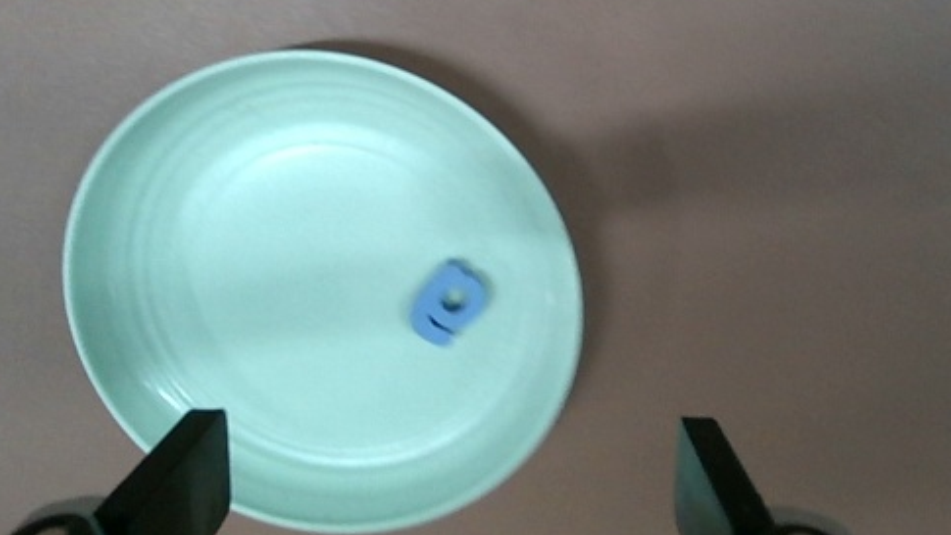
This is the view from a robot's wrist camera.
| left or right from the gripper to the green plate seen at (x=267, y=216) | Left |
| end effector to the green plate axial | 144 mm |
